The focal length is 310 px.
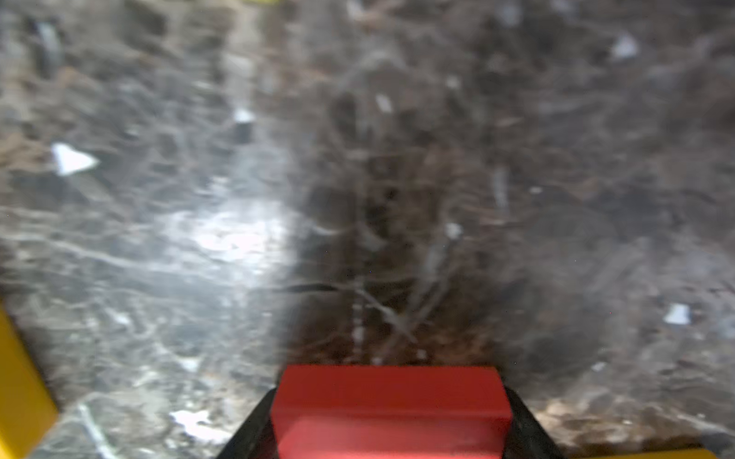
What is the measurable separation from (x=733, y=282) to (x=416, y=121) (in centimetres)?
9.1

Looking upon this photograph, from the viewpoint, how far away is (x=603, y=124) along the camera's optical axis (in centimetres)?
6.0

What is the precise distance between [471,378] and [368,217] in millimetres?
52

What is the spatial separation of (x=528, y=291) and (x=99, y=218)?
0.346 feet

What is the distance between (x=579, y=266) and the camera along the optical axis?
0.075 metres

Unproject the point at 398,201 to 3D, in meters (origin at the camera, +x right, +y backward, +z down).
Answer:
(0.007, -0.070, -0.006)

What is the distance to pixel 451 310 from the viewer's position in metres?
0.083

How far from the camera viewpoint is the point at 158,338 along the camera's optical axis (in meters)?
0.092

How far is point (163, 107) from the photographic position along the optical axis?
6.5 centimetres

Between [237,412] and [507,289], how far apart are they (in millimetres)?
92

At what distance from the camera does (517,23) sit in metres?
0.054

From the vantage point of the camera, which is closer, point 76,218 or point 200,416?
point 76,218

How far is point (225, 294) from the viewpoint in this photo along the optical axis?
0.084 metres

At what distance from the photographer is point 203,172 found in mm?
70

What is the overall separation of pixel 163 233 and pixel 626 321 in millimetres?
121

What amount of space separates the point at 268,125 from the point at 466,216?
4.7 cm

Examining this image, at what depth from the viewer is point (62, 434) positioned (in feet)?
0.373

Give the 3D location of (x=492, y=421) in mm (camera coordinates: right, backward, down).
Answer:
(32, -78, 45)

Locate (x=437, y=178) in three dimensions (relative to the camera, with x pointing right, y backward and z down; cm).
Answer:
(1.6, -6.7, -1.1)

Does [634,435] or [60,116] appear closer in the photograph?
[60,116]

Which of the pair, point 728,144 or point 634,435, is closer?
point 728,144
